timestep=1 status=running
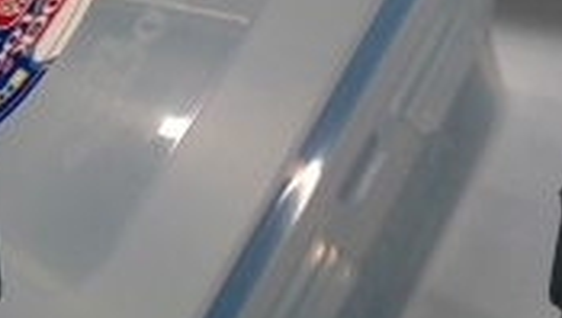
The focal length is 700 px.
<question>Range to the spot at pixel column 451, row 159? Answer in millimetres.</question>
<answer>176 mm</answer>
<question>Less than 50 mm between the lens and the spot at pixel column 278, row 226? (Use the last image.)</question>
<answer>Nope</answer>
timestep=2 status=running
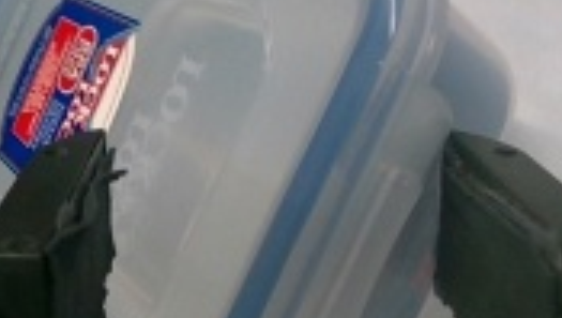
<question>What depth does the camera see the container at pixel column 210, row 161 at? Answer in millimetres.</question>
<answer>92 mm</answer>
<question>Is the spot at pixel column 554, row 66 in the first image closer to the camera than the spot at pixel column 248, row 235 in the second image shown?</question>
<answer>Nope</answer>
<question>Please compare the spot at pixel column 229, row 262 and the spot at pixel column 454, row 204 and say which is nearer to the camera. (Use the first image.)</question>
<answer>The spot at pixel column 229, row 262</answer>
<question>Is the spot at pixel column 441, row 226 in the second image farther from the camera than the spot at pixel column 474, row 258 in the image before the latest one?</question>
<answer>Nope</answer>
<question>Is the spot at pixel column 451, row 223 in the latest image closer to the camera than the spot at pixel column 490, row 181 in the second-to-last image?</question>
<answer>Yep</answer>
